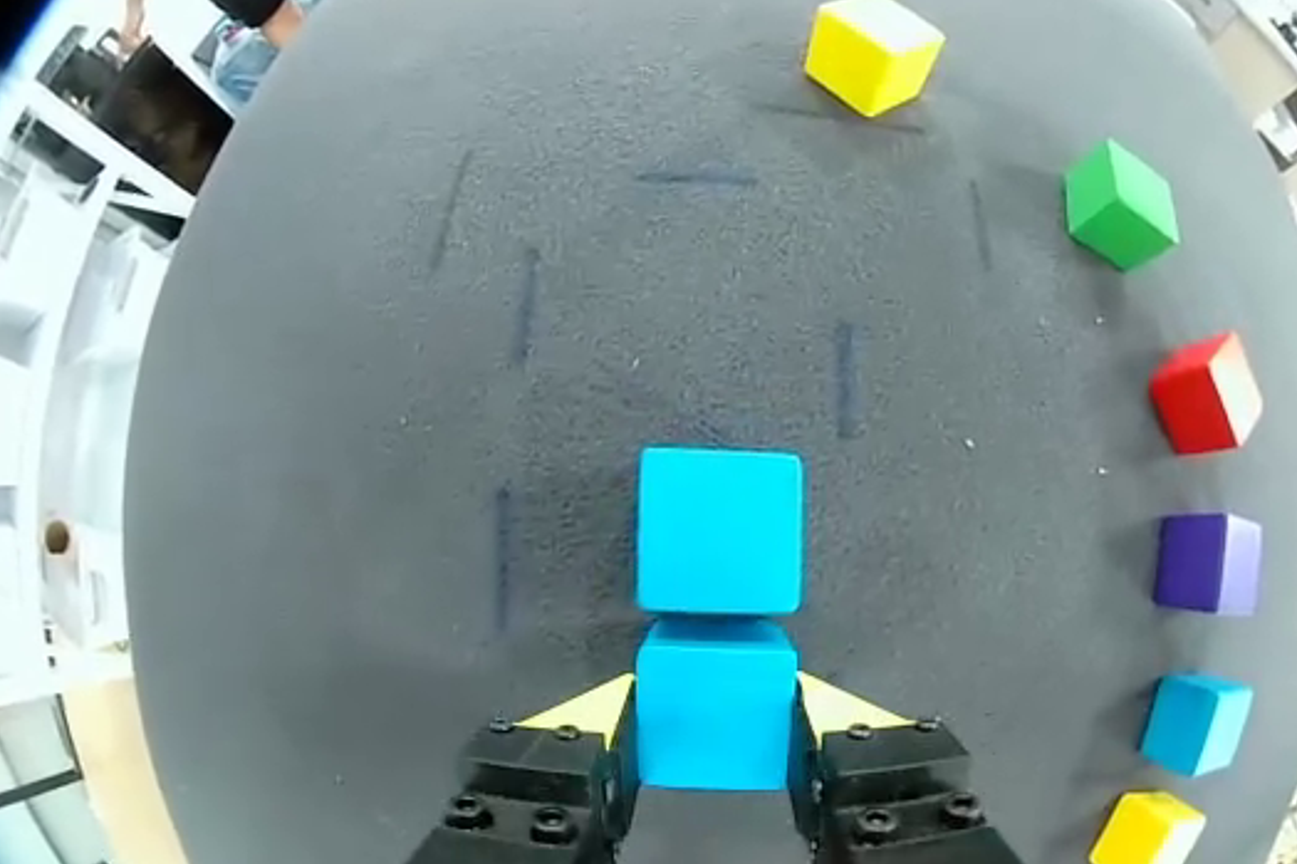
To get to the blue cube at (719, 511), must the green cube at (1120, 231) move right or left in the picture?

left

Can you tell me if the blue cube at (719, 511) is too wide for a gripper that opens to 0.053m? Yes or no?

no

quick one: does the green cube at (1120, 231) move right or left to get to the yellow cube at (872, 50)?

left

